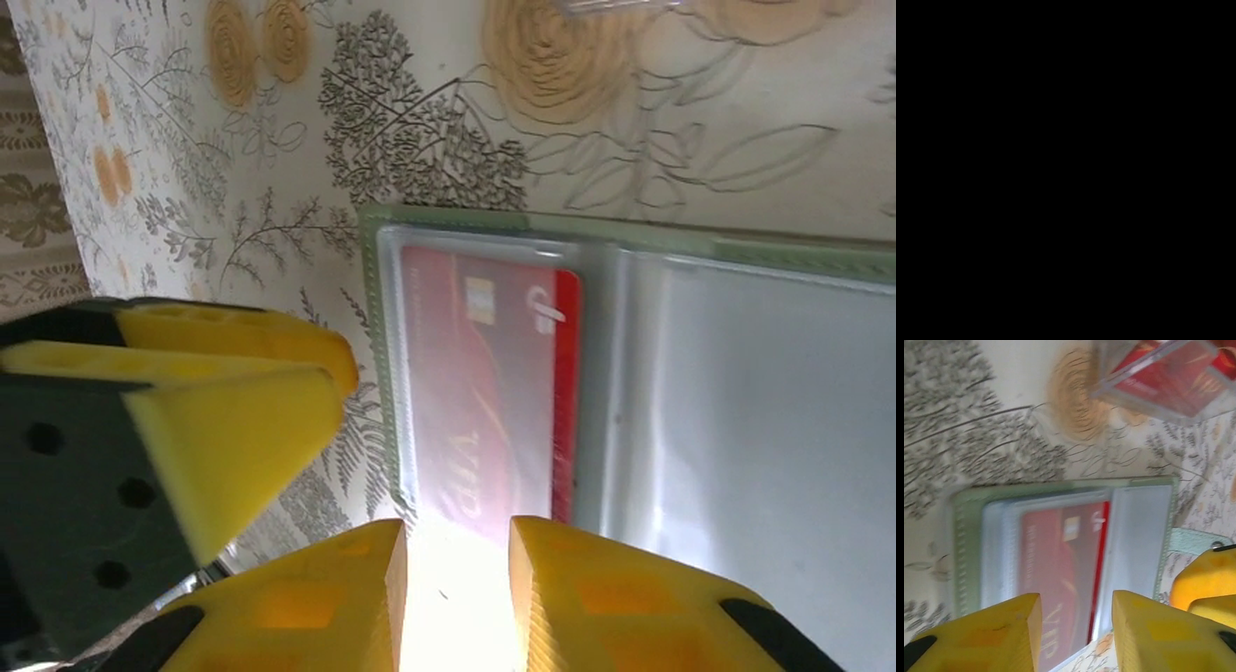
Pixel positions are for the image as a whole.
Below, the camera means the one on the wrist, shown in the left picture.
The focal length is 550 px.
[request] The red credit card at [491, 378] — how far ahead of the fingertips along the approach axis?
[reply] 4.7 centimeters
